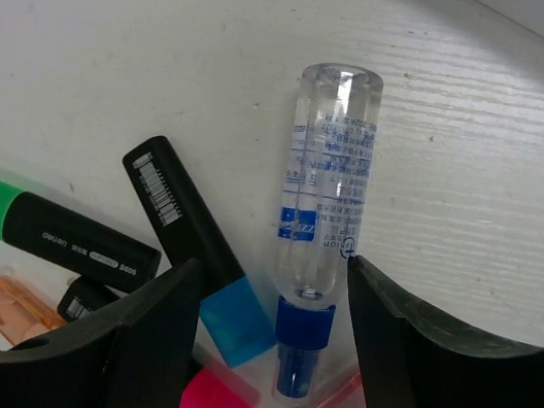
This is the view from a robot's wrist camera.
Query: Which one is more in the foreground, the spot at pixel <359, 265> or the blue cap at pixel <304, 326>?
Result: spot at pixel <359, 265>
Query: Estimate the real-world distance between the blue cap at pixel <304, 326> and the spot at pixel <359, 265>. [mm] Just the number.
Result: 38
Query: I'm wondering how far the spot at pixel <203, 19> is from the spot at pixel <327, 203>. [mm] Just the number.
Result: 101
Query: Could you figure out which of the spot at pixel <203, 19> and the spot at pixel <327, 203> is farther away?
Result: spot at pixel <203, 19>
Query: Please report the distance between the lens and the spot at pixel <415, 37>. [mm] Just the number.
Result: 163
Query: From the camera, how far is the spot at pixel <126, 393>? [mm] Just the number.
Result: 81
